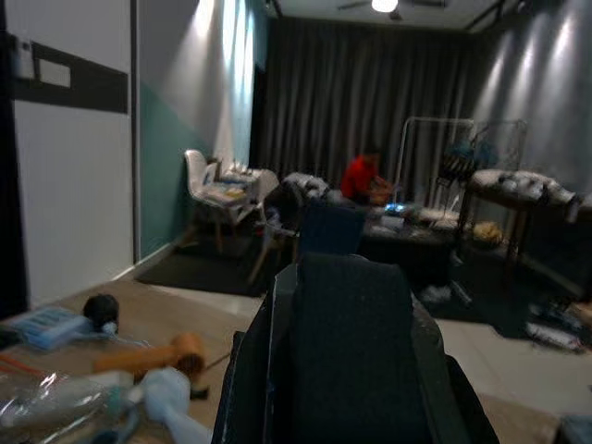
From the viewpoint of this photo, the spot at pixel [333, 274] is 7.6 centimetres away.
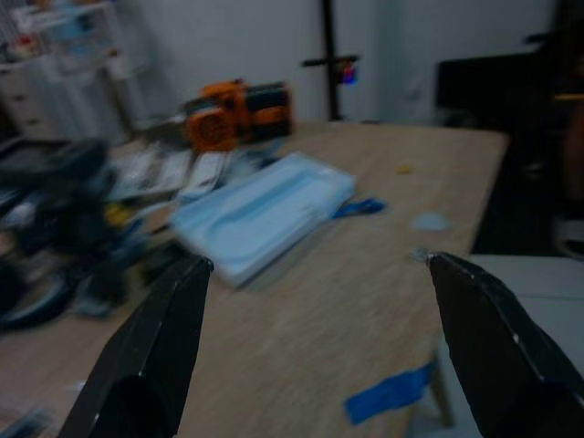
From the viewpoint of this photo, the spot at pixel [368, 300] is 30.2 centimetres away.
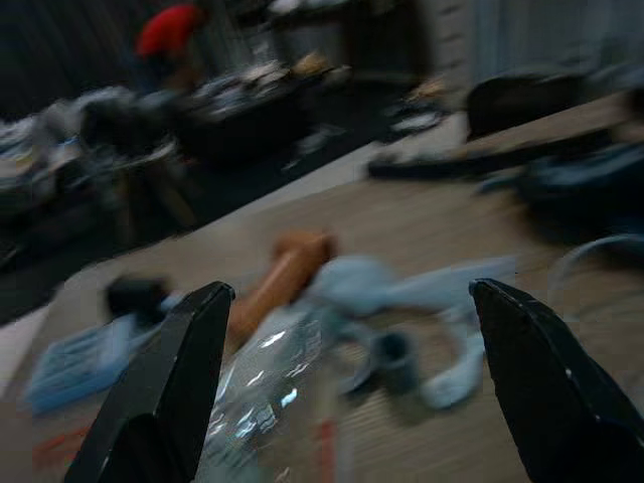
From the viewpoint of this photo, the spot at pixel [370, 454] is 22.7 centimetres away.
